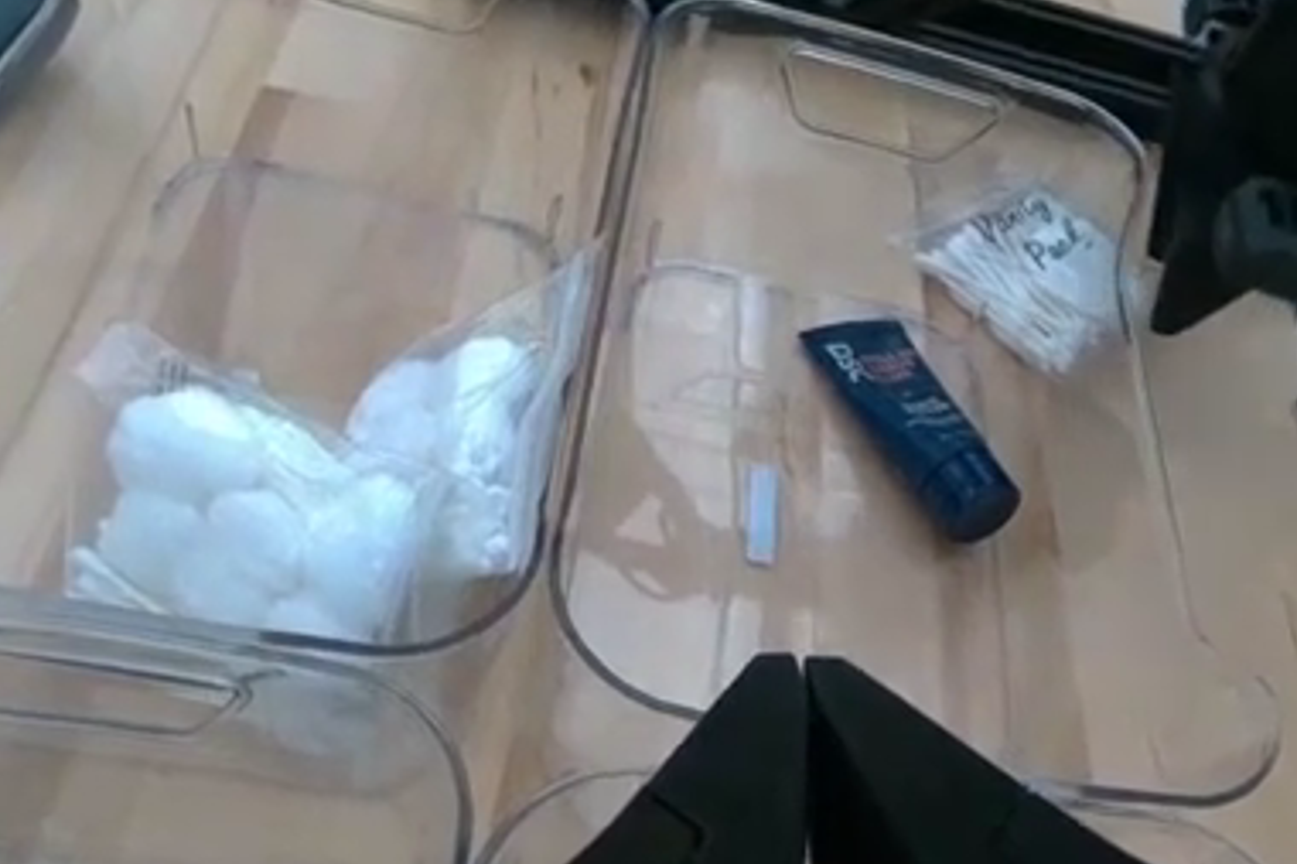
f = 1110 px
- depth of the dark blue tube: 39 cm
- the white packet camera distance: 26 cm
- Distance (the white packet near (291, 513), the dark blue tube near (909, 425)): 22 cm
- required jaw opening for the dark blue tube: 4 cm
